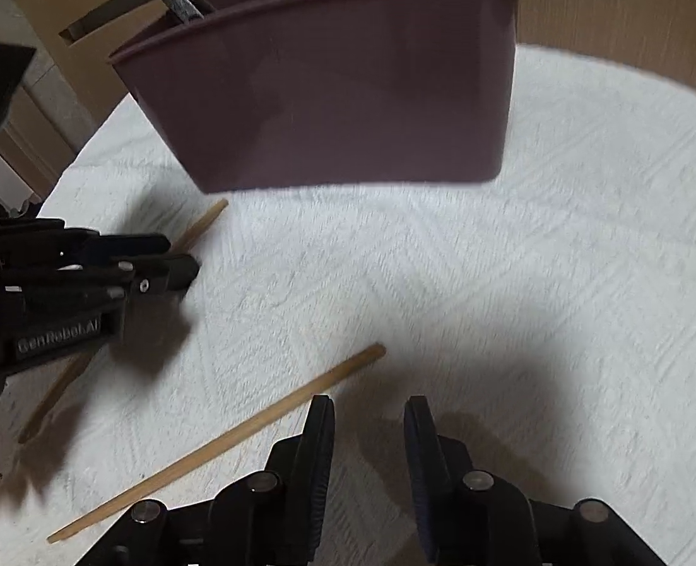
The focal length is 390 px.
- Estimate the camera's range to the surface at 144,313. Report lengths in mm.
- approx. 177 millimetres
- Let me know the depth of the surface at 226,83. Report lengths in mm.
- approx. 148 millimetres
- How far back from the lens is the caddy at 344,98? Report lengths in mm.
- approx. 148 millimetres
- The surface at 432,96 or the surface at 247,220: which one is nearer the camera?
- the surface at 432,96
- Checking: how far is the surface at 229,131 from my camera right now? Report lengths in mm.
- approx. 174 millimetres
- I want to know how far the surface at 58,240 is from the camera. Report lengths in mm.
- approx. 155 millimetres
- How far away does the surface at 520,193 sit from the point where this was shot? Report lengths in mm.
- approx. 165 millimetres
